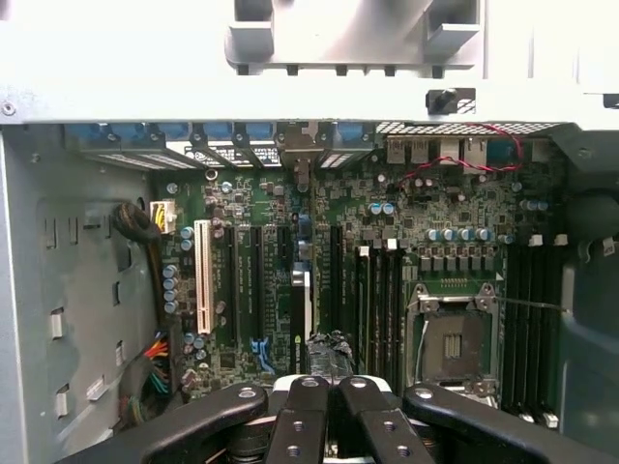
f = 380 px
Question: Which lies at the greater depth: the spot at (73, 240) or the spot at (195, 229)?
Answer: Of the spot at (73, 240) and the spot at (195, 229), the one with the larger depth is the spot at (195, 229).

Question: By what amount is the spot at (415, 34) deeper than the spot at (192, 89)?
Answer: Depth-wise, the spot at (415, 34) exceeds the spot at (192, 89) by 6.4 inches.

Question: What's the camera's distance to the spot at (65, 268)?
Answer: The camera sees the spot at (65, 268) at a depth of 7.3 inches.

Question: Does the spot at (205, 363) lie beyond 6 inches of the camera?
Answer: yes

Question: How far does the camera sit from the spot at (599, 194)?
Answer: Relative to the camera, the spot at (599, 194) sits at a depth of 10.6 inches.

